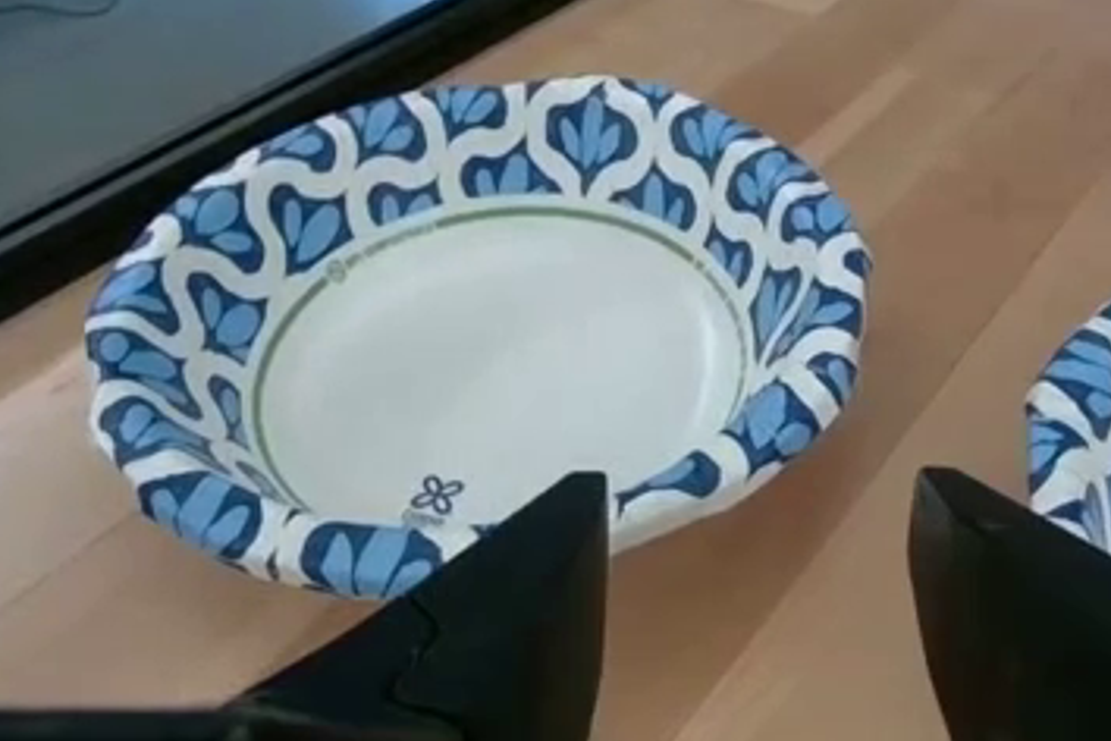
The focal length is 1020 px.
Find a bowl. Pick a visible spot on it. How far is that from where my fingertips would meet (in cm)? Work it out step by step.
Where the fingertips would meet: at (765, 526), depth ≈ 11.0 cm
Bowl: at (506, 287), depth ≈ 28.7 cm
Forward = object depth − fingertip depth = 28.7 − 11.0 = 17.7 cm
Right of the fingertips ≈ -5.6 cm
Down from the fingertips ≈ -3.6 cm
Distance = √(forward² + right² + down²) = √(17.7² + (-5.6)² + (-3.6)²) = 18.9 cm
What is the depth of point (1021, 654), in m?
0.079
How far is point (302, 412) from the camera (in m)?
0.255
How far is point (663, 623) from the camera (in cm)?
21.4
